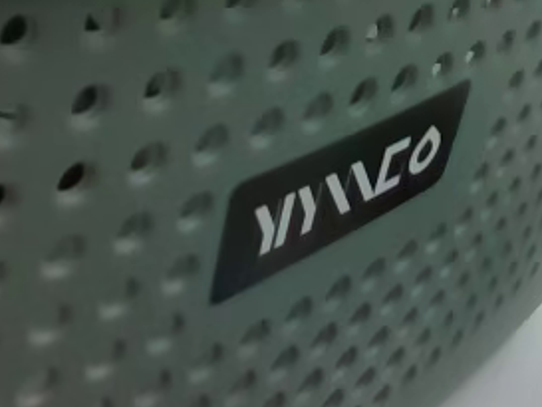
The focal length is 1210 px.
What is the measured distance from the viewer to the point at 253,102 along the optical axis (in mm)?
156

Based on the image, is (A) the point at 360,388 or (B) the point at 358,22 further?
(A) the point at 360,388

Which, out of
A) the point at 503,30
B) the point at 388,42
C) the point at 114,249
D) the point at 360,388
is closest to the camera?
the point at 114,249

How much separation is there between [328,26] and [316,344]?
6.9 cm

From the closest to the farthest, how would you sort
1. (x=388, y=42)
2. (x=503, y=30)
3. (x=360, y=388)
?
1. (x=388, y=42)
2. (x=503, y=30)
3. (x=360, y=388)

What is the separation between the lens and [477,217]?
0.238 metres

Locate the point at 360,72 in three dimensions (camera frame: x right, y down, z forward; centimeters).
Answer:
(1.3, -1.9, 17.1)

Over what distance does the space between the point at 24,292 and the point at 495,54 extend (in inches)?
3.73

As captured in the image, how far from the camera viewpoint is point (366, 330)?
223 millimetres

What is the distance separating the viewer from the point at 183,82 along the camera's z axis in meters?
0.144

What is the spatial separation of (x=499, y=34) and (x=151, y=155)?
77 mm

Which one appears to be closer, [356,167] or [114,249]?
[114,249]

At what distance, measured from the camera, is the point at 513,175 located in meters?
0.244

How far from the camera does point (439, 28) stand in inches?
7.17

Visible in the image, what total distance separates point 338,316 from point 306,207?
36 mm

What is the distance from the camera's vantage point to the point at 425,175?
0.207m

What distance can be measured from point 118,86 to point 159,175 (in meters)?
0.018

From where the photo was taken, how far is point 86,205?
5.67 inches

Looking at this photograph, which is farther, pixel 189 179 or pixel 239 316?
pixel 239 316

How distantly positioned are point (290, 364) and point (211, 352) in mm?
26

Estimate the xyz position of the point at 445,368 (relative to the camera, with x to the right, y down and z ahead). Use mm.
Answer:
(39, 37, 275)

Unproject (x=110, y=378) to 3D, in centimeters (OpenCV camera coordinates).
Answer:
(-2.1, 2.3, 16.7)

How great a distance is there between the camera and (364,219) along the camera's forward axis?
0.197 meters
